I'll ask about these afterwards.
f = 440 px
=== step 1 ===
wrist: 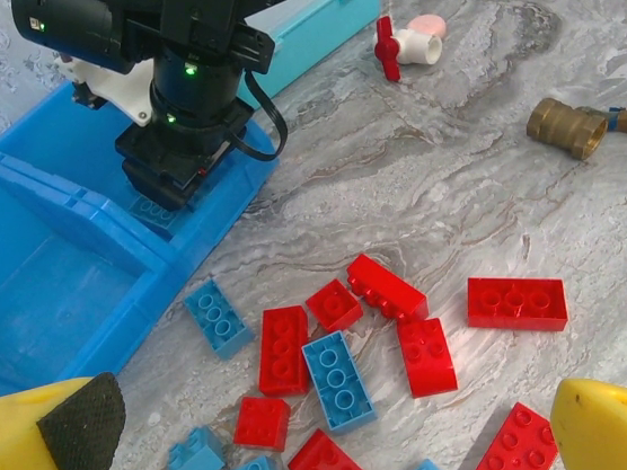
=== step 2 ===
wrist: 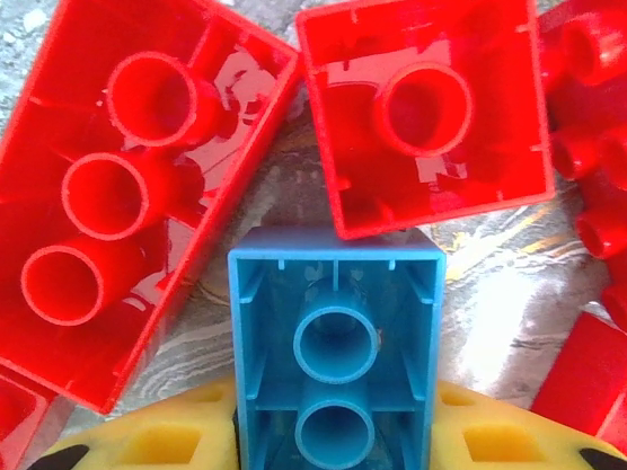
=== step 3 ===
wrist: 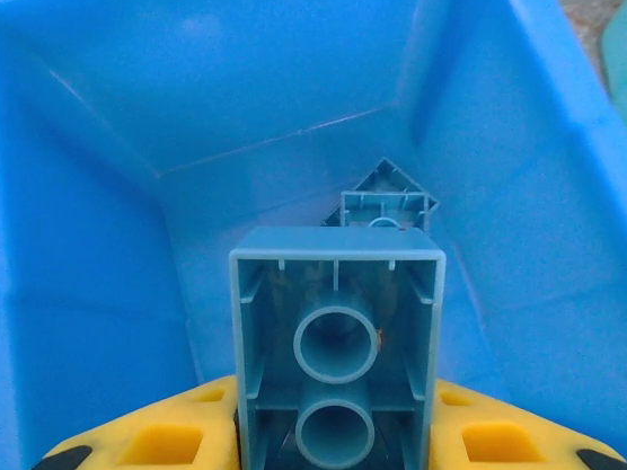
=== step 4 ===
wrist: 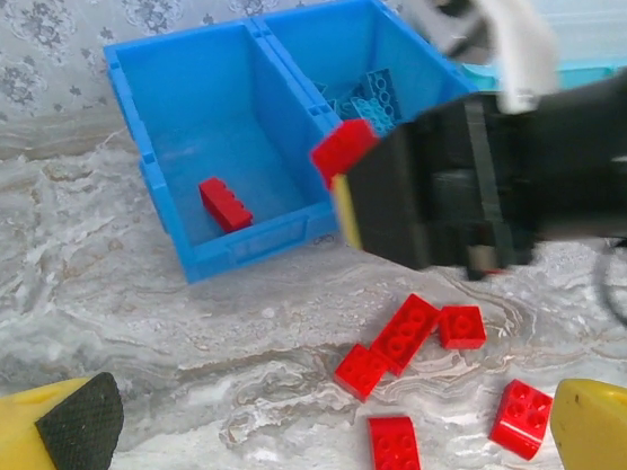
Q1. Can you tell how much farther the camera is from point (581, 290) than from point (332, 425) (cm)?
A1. 7.5

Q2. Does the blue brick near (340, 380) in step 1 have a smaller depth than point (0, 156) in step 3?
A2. no

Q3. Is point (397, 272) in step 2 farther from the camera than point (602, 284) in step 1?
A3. no

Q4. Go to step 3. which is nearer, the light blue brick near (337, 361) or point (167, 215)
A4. light blue brick near (337, 361)

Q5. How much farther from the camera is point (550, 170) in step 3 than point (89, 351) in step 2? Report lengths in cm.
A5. 3.7

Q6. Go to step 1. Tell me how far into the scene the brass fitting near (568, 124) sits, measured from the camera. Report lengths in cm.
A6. 37.3

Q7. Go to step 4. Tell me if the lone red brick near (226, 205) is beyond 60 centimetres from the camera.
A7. no

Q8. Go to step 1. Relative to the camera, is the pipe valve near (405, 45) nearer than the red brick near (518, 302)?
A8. no

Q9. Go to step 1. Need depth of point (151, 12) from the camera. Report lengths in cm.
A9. 24.8

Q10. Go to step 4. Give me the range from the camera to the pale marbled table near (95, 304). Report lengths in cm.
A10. 39.2

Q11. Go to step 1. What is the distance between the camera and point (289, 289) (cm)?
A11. 38.6

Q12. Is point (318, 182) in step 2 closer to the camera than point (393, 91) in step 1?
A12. yes

